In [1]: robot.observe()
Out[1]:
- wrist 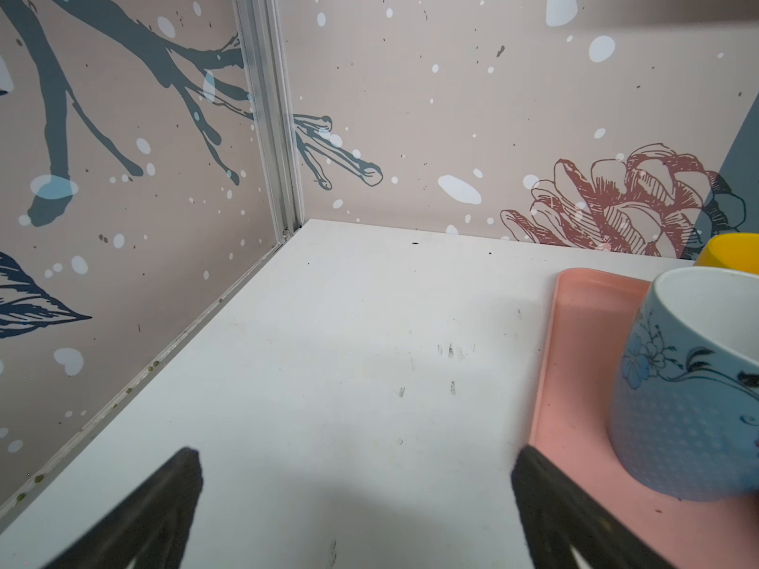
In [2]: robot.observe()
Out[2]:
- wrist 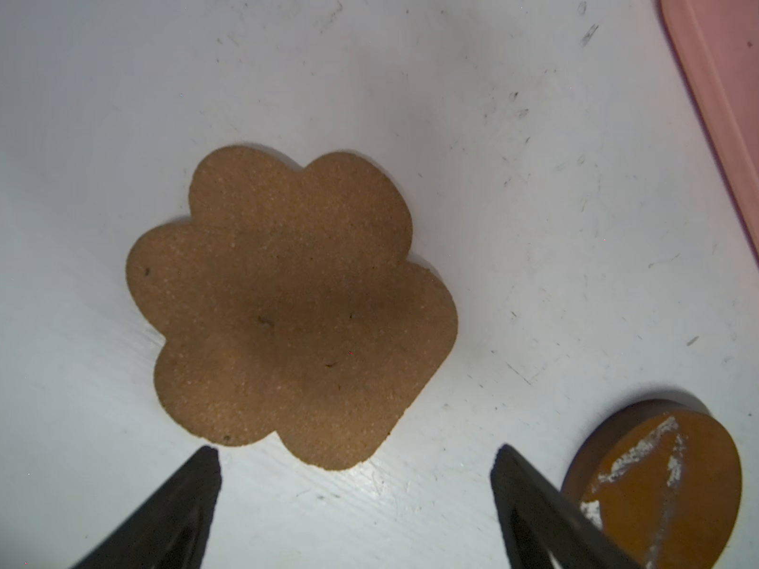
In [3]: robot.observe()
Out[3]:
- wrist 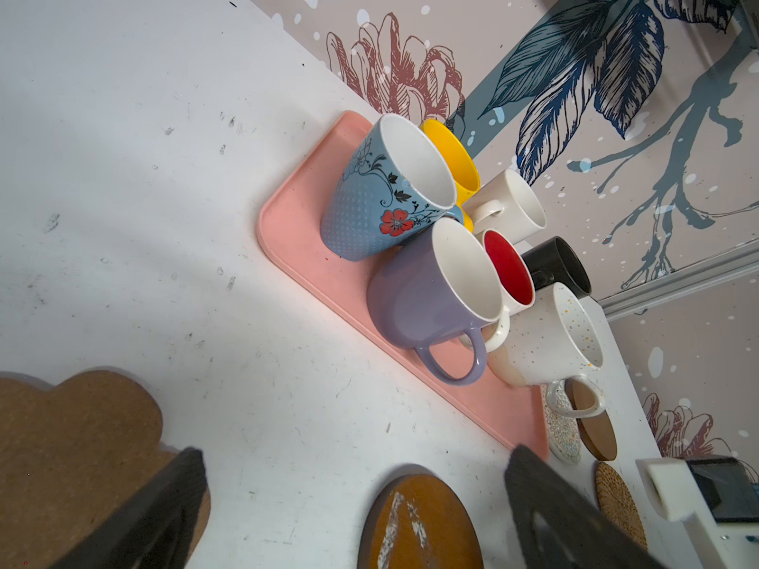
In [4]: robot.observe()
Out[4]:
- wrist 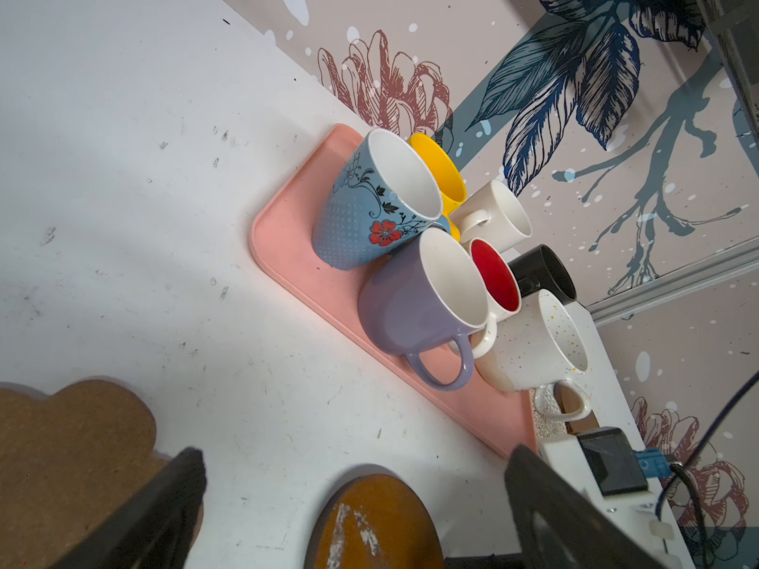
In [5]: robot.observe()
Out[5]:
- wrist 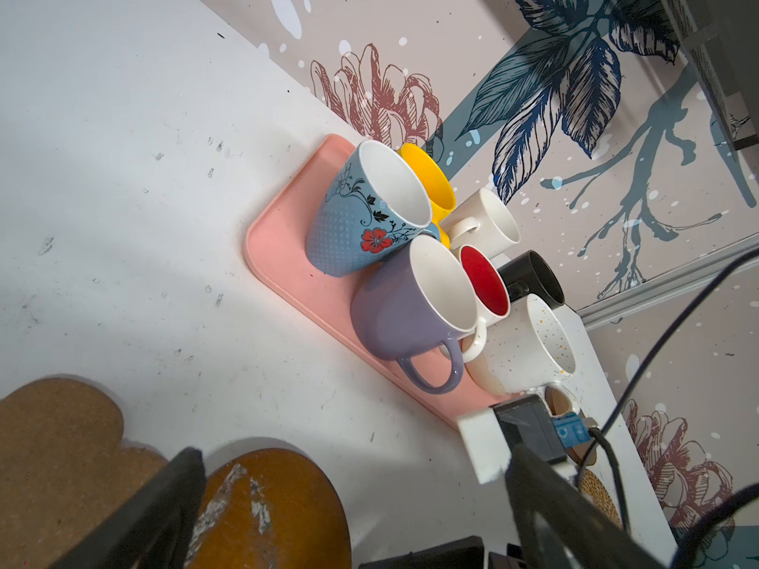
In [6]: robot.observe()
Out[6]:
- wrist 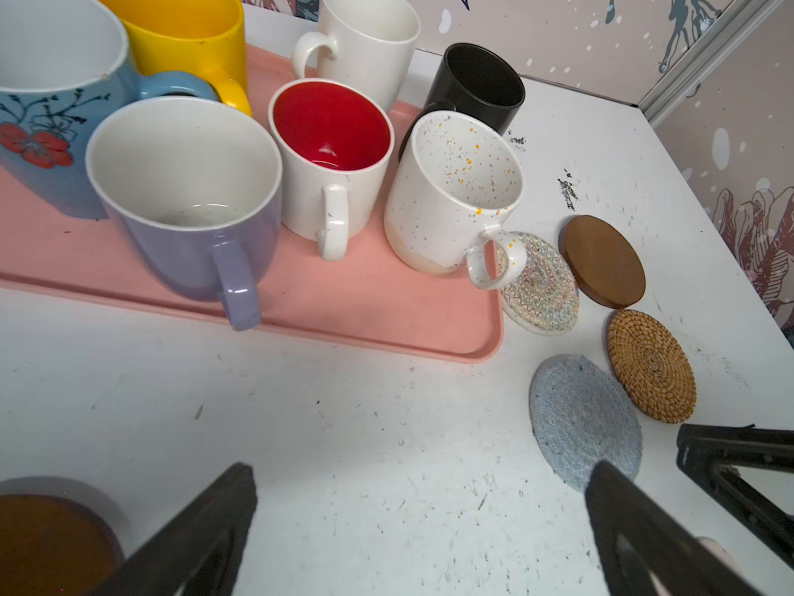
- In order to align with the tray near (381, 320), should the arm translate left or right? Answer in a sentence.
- In the photo, the tray near (381, 320) is found to the left of the gripper.
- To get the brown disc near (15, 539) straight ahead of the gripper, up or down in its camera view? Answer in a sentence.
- For pointing at the brown disc near (15, 539), the required shift in the wrist image is down.
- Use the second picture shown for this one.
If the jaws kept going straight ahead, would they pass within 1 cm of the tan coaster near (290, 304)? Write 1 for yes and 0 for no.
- 0
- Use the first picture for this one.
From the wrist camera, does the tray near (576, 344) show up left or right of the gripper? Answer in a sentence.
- Aligning the TCP with the tray near (576, 344) requires a shift to the right.
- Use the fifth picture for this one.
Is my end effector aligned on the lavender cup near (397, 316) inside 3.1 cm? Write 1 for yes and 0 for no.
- 0
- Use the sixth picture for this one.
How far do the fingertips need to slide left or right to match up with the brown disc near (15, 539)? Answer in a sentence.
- Laterally, the brown disc near (15, 539) lies away from the gripper tips by 17.7 cm to the left.
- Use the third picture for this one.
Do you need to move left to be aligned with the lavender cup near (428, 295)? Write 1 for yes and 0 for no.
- 0
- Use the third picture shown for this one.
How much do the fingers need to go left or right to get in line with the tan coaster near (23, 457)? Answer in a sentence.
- Seen from the wrist camera, the tan coaster near (23, 457) is offset from the fingertips by 13.3 cm to the left.
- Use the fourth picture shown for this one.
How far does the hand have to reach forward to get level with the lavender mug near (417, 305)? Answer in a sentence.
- Along the gripper's pointing direction, the lavender mug near (417, 305) lies ahead of the fingertips by 14.9 cm.
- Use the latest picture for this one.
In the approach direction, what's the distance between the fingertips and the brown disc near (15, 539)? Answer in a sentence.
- Moving straight along its axis, the tool tip reaches the level of the brown disc near (15, 539) after 3.0 cm.
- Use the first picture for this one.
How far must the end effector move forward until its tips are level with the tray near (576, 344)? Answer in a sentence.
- Along the tool axis, the tray near (576, 344) sits beyond the tool tip by 15.6 cm.
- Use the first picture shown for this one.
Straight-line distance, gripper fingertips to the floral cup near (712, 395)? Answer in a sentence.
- The floral cup near (712, 395) sits 15.8 cm from the gripper's fingertips.
